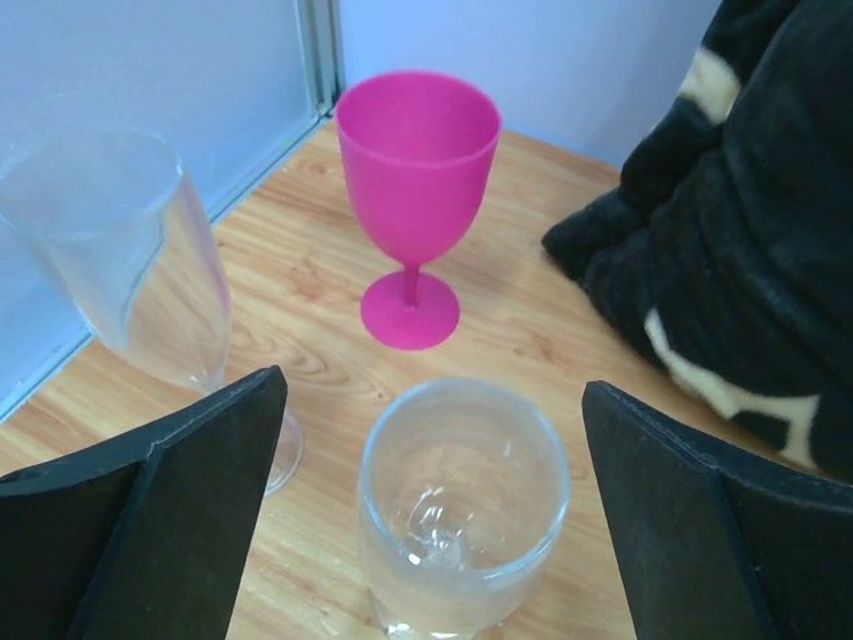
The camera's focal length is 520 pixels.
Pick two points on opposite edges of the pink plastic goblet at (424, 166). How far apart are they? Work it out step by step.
True size ≈ 18.0 cm
Edge pixels: (412, 70), (446, 336)
Apparent size = sqrt((446 - 412)^2 + (336 - 70)^2) = 268 px
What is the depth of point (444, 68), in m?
0.53
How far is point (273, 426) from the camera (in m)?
0.14
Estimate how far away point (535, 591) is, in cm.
28.4
